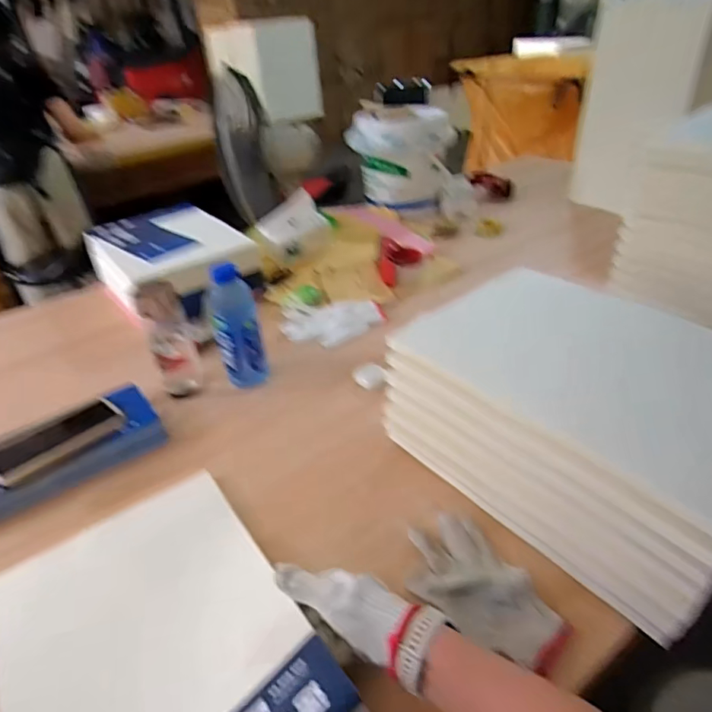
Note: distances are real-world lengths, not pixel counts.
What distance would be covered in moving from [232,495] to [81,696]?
23.8 cm

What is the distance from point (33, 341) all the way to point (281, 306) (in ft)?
1.578

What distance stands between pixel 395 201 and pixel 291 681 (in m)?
1.239

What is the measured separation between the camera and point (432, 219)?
4.557 feet

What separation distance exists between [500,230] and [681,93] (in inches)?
17.95

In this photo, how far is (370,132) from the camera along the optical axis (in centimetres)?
133.6

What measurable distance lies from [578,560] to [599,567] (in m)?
0.021

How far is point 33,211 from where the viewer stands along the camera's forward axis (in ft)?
6.616

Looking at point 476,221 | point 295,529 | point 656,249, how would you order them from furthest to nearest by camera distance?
point 476,221 → point 656,249 → point 295,529

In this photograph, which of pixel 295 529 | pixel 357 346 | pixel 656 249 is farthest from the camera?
pixel 656 249

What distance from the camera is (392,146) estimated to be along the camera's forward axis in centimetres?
131.3

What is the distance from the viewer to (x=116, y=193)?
2.335 m

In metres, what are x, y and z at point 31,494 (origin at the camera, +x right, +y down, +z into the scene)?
(-0.416, 0.178, 0.650)

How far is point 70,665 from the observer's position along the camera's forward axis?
465 mm

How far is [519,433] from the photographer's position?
1.629ft

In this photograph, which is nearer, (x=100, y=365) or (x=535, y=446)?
(x=535, y=446)

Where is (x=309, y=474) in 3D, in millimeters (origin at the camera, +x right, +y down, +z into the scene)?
(-60, 152, 650)

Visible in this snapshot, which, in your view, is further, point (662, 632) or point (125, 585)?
point (125, 585)

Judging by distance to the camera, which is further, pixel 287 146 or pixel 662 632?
pixel 287 146

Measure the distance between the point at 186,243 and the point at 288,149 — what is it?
1.642 ft

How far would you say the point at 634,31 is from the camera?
3.965 feet

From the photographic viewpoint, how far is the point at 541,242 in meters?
1.236

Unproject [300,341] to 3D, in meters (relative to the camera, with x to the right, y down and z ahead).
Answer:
(-0.101, -0.027, 0.916)
